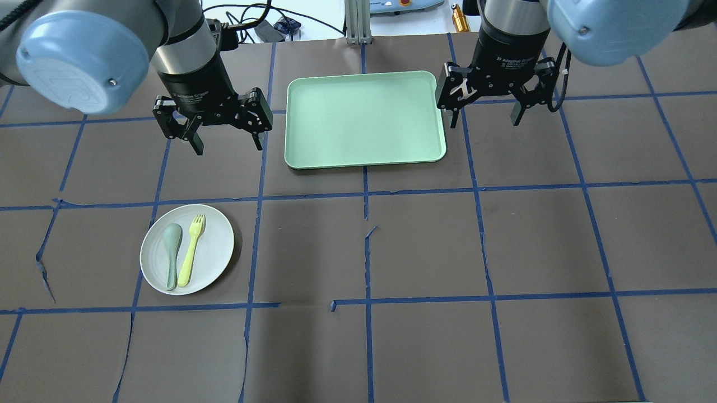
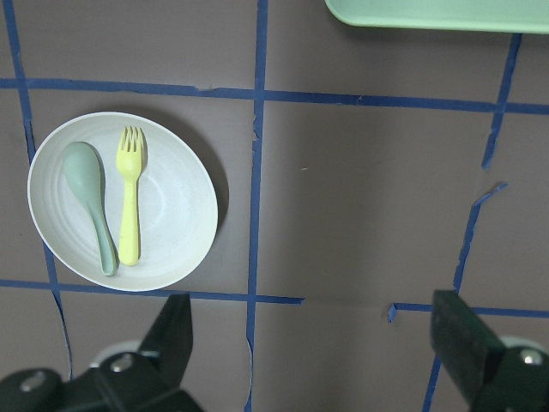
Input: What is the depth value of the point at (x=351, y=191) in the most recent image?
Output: Seen from the camera, the point at (x=351, y=191) in the most recent image lies at a depth of 43.3 centimeters.
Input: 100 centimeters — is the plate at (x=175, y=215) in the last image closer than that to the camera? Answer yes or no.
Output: yes
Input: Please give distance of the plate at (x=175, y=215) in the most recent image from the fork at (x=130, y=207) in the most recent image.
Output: The distance of the plate at (x=175, y=215) in the most recent image from the fork at (x=130, y=207) in the most recent image is about 4.8 centimeters.
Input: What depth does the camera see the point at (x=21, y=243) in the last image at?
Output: The point at (x=21, y=243) in the last image sits 46.7 centimeters from the camera.
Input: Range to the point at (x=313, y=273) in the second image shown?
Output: From the lens, the point at (x=313, y=273) in the second image shown is about 47.0 centimeters away.
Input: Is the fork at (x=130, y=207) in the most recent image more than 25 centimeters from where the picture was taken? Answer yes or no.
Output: yes
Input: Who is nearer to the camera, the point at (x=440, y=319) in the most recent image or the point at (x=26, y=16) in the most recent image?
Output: Comparing the point at (x=440, y=319) in the most recent image with the point at (x=26, y=16) in the most recent image, the nearer to the camera is the point at (x=440, y=319) in the most recent image.
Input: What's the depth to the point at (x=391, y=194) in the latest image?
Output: The range from the camera to the point at (x=391, y=194) in the latest image is 43.3 centimeters.
